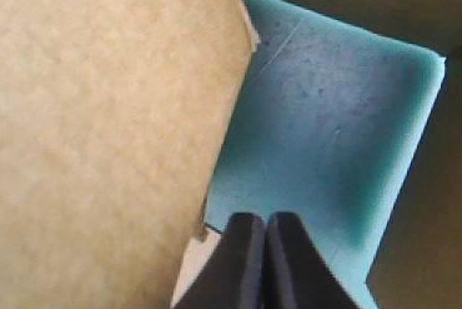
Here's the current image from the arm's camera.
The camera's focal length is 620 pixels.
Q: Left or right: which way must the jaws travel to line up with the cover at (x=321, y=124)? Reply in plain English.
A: Relative to the gripper, the cover at (x=321, y=124) is on the right.
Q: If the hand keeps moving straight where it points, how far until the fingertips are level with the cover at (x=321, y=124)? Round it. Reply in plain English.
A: Only counting the approach direction, the cover at (x=321, y=124) is forward of the fingertip plane by 6 in.
